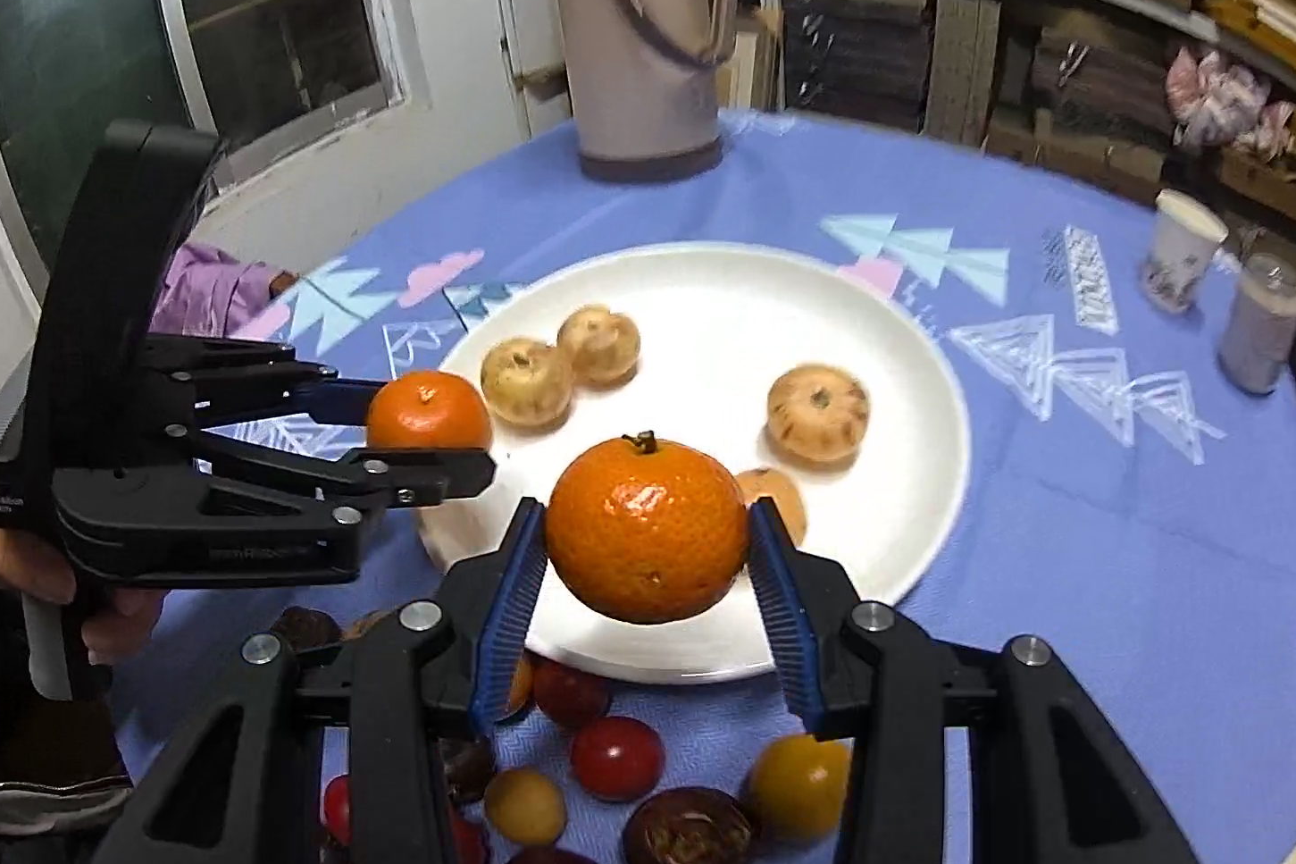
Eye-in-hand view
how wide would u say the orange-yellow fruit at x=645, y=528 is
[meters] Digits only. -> 0.043
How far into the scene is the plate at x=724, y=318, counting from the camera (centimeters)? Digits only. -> 32.1
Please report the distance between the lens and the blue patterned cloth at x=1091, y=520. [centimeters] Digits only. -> 19.4
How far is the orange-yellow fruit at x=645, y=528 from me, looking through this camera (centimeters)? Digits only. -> 10.5
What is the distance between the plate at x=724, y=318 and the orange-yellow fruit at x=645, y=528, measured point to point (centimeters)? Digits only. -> 23.0
